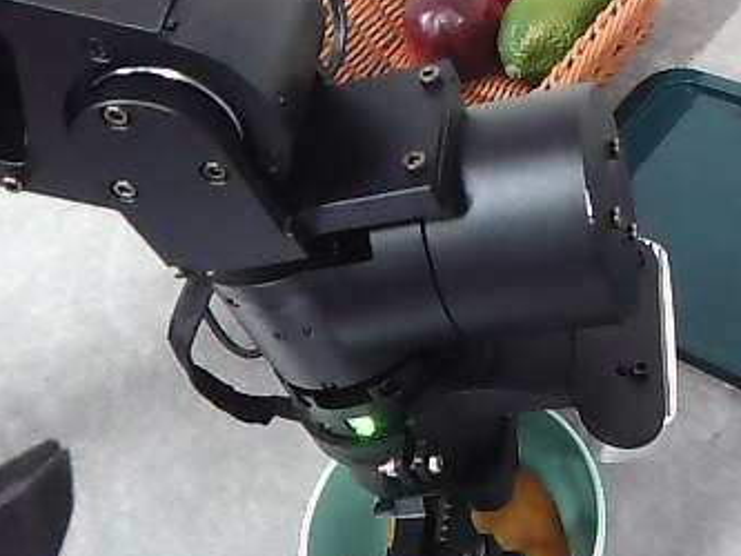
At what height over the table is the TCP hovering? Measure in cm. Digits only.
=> 29.5
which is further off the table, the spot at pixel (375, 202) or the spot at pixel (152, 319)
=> spot at pixel (375, 202)
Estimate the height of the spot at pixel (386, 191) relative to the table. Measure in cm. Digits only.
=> 25.4
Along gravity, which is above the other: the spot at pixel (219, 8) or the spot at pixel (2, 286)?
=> spot at pixel (219, 8)
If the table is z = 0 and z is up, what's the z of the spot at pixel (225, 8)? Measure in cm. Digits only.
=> 29.3
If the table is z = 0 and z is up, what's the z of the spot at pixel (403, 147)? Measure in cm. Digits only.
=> 25.4
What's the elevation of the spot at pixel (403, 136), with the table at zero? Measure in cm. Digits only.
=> 25.4
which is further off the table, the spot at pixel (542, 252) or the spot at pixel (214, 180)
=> spot at pixel (214, 180)
